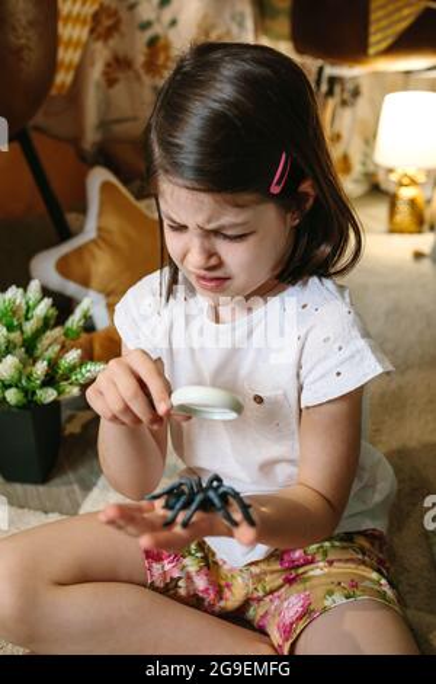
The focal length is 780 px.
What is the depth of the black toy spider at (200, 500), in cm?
62.4
